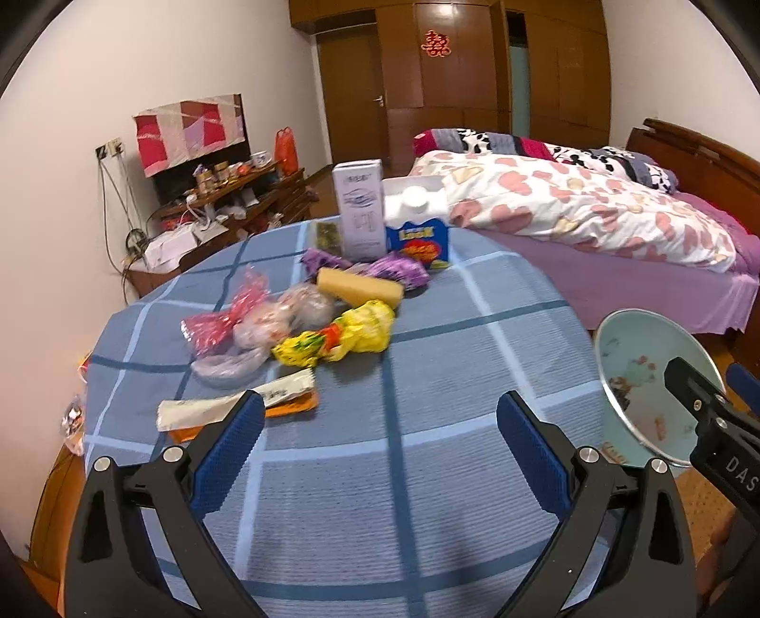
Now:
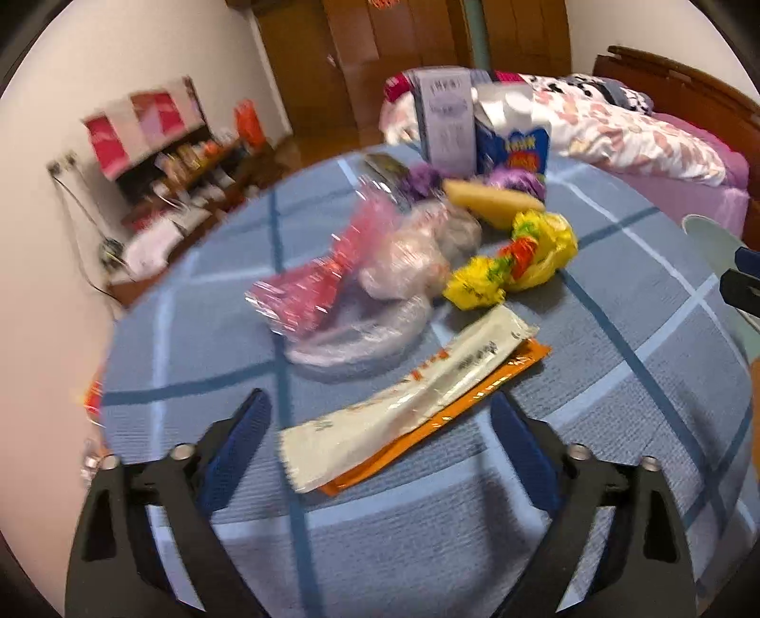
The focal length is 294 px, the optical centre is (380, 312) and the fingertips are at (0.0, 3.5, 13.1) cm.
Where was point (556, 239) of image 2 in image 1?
[347, 329]
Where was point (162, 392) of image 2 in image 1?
[126, 365]
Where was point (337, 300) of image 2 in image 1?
[226, 339]
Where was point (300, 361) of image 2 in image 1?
[193, 369]
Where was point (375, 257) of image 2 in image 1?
[246, 319]
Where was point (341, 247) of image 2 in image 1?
[234, 307]
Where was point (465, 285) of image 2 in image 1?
[278, 350]
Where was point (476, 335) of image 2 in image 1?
[278, 382]
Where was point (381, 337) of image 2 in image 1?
[231, 367]
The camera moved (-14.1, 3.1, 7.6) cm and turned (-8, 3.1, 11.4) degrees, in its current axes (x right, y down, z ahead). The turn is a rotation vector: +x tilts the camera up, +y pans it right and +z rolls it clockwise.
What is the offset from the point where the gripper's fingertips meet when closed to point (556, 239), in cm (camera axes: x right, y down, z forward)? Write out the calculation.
Match in image 1: (347, 329)
Lens distortion: too large to triangulate
Depth ≈ 15.3 cm
Right of the camera ≈ 10.8 cm
Down from the camera ≈ -4.4 cm
From the fingertips = (right, down, depth) − fingertips = (10.8, -4.4, 15.3) − (0.0, 3.5, 13.1) = (10.8, -7.9, 2.2) cm
Would closing now pinch that exact spot? no
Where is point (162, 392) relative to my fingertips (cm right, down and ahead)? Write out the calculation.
Match in image 1: (126, 365)
Lens distortion: too large to triangulate
Depth ≈ 16.9 cm
Right of the camera ≈ -16.4 cm
Down from the camera ≈ 6.0 cm
From the fingertips = (right, down, depth) − fingertips = (-16.4, 6.0, 16.9) − (0.0, 3.5, 13.1) = (-16.4, 2.5, 3.8) cm
Would closing now pinch that exact spot? no
